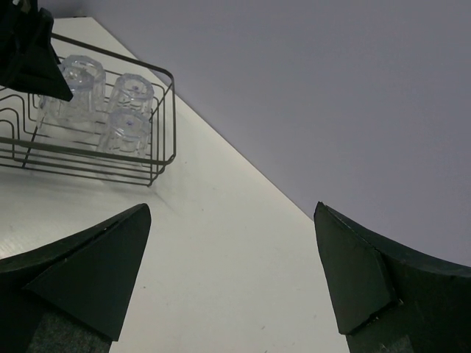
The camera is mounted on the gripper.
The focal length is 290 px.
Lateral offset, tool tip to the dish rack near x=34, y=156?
322 mm left
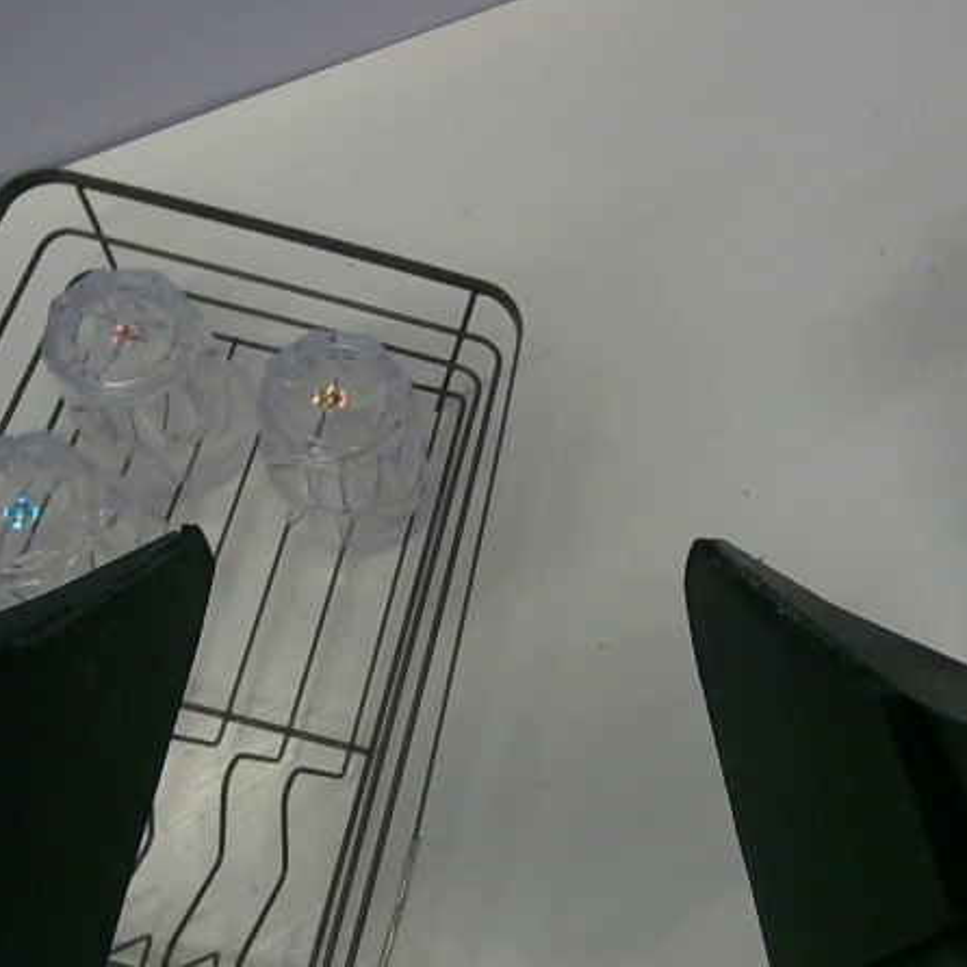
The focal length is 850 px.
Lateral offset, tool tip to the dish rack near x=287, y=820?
86 mm left
